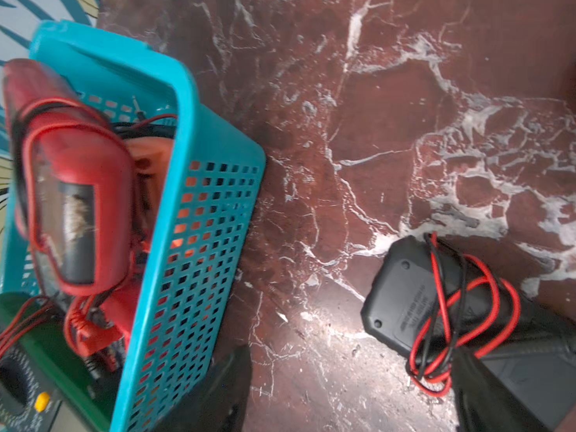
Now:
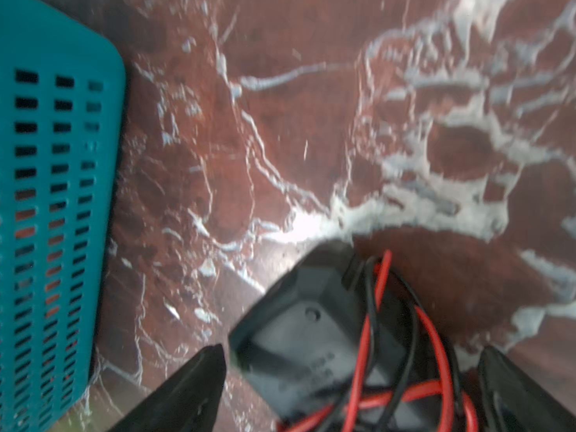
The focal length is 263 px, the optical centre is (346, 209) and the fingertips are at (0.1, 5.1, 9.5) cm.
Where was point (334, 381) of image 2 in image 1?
[430, 304]
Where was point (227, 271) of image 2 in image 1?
[327, 281]
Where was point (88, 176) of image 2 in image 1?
[240, 223]
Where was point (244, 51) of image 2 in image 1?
[343, 146]
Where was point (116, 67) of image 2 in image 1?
[262, 158]
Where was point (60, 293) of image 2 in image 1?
[211, 304]
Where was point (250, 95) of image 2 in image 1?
[346, 168]
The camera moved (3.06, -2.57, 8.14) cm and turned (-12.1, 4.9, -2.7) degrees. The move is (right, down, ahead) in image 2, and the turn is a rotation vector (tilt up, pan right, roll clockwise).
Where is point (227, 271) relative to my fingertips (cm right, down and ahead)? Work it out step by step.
In image 1: (327, 281)
Lens distortion: small
Without the rotation = (327, 281) rotated by (12.1, -4.9, 2.7) degrees = (303, 223)
Disparity in x = 303 − 227 = 76 px
Pixels from centre = 303 − 346 = -43 px
Depth = (focal length × move right − pixels from centre × move ahead) / disparity = (263 × 3.06 − (-43) × 8.14) / 76 = (804.78 − (-350.02)) / 76 = 1154.8 / 76 = 15.2 cm
Right of the camera ≈ -6.9 cm
Down from the camera ≈ 3.4 cm
Offset = (right, down, depth) − fingertips = (-6.9, 3.4, 15.2) − (0.1, 5.1, 9.5) = (-7.0, -1.7, 5.7) cm
If I closed now, would that point be between the fingertips? no
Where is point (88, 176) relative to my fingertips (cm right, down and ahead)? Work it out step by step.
In image 1: (240, 223)
Lens distortion: small
Without the rotation = (240, 223) rotated by (12.1, -4.9, 2.7) degrees = (212, 161)
Disparity in x = 212 − 88 = 124 px
Pixels from centre = 212 − 346 = -134 px
Depth = (focal length × move right − pixels from centre × move ahead) / disparity = (263 × 3.06 − (-134) × 8.14) / 124 = (804.78 − (-1090.76)) / 124 = 1895.54 / 124 = 15.3 cm
Right of the camera = (x − centre x) × depth / focal length = (88 − 346) × 15.3 / 263 = -15.0 cm
Down from the camera = (y − centre y) × depth / focal length = (176 − 209) × 15.3 / 263 = -1.9 cm
Offset = (right, down, depth) − fingertips = (-15.0, -1.9, 15.3) − (0.1, 5.1, 9.5) = (-15.1, -7.0, 5.8) cm
If I closed now, would that point be between the fingertips? no
